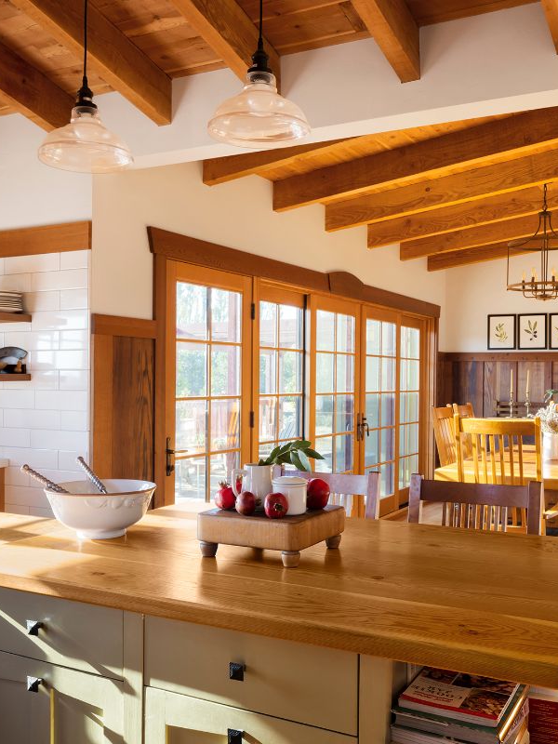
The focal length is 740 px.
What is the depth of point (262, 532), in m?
1.782
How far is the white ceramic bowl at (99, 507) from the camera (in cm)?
201.2
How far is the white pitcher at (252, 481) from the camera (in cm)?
184.7
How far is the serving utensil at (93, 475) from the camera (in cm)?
215.4
